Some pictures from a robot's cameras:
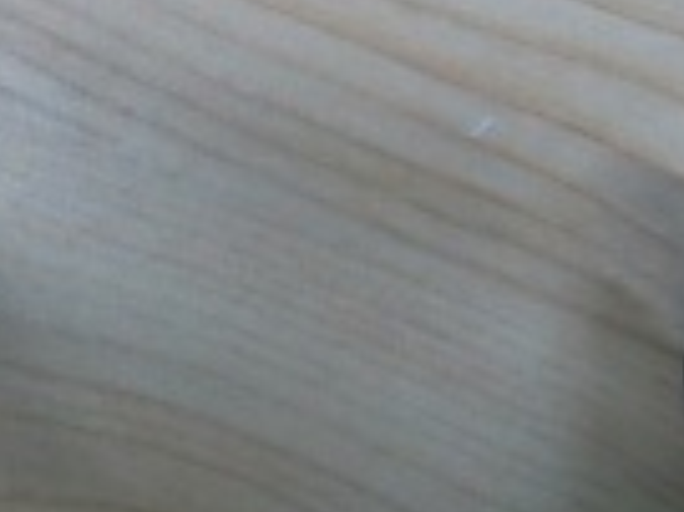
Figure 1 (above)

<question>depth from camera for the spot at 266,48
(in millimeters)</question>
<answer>116 millimetres</answer>
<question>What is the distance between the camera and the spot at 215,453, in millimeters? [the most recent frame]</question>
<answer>99 millimetres</answer>
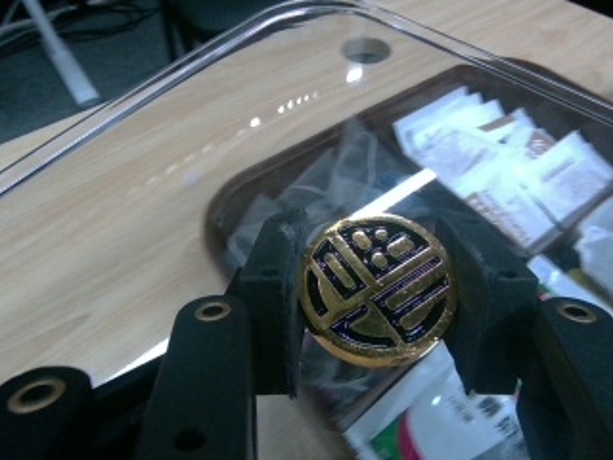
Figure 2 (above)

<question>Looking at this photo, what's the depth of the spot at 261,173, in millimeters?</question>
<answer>228 millimetres</answer>
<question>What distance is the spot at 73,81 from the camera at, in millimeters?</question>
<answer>1474 millimetres</answer>
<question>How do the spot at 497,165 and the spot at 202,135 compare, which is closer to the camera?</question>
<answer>the spot at 497,165</answer>
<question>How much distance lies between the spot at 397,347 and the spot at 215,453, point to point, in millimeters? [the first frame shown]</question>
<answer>20 millimetres</answer>
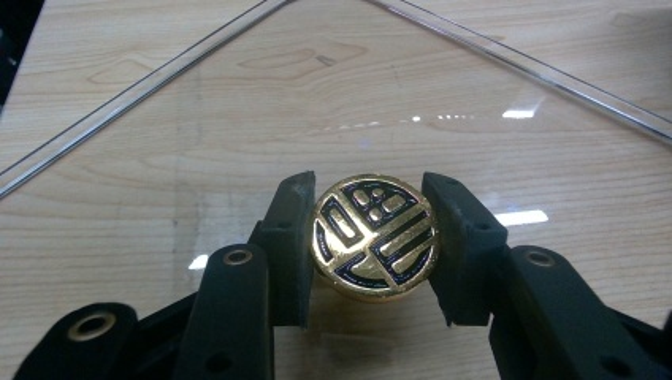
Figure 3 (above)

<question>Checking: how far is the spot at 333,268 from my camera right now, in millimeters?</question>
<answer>72 millimetres</answer>
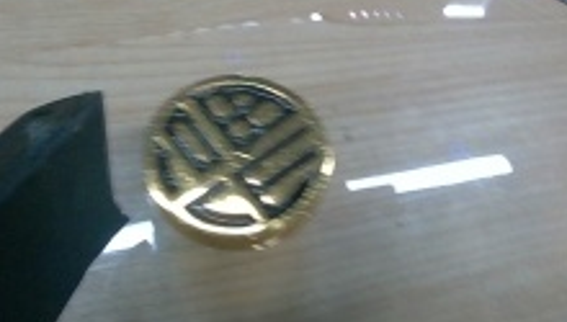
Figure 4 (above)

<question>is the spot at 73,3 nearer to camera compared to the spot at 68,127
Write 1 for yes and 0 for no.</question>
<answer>0</answer>
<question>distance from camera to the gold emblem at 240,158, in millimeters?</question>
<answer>100 millimetres</answer>
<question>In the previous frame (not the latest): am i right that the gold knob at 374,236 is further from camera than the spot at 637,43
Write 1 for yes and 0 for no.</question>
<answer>0</answer>
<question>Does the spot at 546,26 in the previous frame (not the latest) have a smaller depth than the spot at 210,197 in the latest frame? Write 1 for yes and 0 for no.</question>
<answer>0</answer>
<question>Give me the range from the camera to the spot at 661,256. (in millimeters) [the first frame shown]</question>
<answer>113 millimetres</answer>
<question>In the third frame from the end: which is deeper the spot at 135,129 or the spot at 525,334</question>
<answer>the spot at 135,129</answer>
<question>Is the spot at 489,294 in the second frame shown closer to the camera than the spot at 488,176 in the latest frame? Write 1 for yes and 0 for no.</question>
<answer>1</answer>
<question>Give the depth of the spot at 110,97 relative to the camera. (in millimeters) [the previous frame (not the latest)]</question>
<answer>154 millimetres</answer>
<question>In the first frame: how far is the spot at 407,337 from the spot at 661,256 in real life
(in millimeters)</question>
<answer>27 millimetres</answer>
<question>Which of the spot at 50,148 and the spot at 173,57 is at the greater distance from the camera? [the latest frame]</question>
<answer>the spot at 173,57</answer>
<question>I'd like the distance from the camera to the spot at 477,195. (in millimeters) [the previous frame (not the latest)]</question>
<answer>132 millimetres</answer>
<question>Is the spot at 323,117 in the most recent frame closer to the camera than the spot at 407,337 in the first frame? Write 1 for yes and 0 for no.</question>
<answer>0</answer>
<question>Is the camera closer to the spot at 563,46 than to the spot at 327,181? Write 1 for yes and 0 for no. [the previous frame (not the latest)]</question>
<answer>0</answer>
